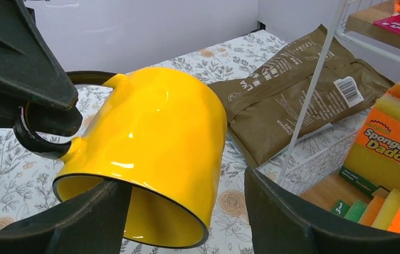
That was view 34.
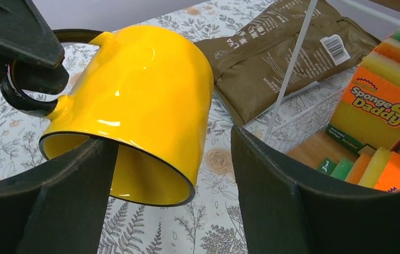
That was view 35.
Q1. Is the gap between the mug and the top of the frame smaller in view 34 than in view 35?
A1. No

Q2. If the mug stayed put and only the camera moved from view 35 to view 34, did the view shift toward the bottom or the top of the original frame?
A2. The top

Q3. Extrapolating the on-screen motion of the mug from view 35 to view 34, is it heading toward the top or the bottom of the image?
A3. The bottom

